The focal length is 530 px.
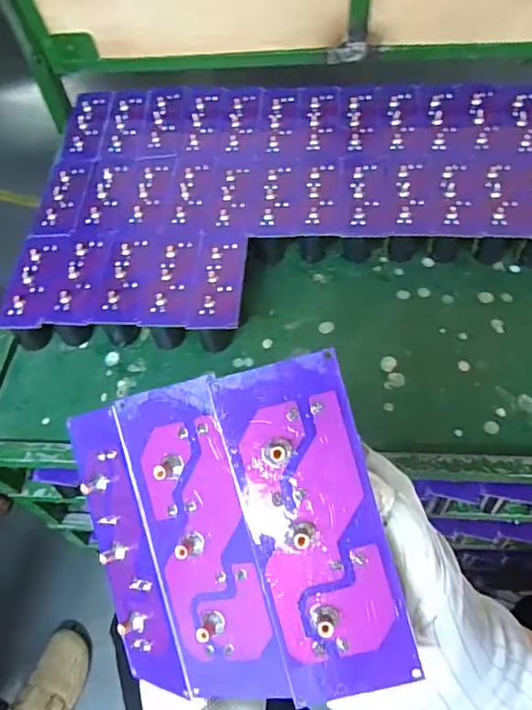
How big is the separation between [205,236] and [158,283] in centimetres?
8.7

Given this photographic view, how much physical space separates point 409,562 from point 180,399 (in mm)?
120

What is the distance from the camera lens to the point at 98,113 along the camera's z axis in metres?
0.763

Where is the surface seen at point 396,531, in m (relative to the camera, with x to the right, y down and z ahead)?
(0.054, 0.074, 0.221)

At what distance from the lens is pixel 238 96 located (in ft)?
2.506

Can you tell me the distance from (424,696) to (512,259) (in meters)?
0.549

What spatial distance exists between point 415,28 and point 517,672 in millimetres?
702

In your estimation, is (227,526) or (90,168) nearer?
(227,526)

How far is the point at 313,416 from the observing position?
21.7 centimetres

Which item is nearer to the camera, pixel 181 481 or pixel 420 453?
pixel 181 481

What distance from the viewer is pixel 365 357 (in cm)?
58.8

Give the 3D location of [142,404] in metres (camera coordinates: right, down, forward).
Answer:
(-0.056, 0.023, 0.239)

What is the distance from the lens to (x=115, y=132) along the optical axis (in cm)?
74.3

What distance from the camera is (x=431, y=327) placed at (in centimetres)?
60.5

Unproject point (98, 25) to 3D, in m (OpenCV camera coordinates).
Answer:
(-0.212, -0.417, 0.671)

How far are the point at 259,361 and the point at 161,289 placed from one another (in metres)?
0.134

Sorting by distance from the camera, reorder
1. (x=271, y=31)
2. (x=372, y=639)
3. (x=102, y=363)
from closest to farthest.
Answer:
(x=372, y=639) → (x=102, y=363) → (x=271, y=31)

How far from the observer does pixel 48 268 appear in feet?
2.019

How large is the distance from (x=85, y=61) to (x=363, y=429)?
0.635 meters

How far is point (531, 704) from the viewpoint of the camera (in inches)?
9.93

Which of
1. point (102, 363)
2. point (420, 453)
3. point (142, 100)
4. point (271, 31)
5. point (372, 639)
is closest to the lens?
point (372, 639)

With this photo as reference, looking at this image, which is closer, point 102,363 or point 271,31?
point 102,363

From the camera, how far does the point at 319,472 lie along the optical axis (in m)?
0.217
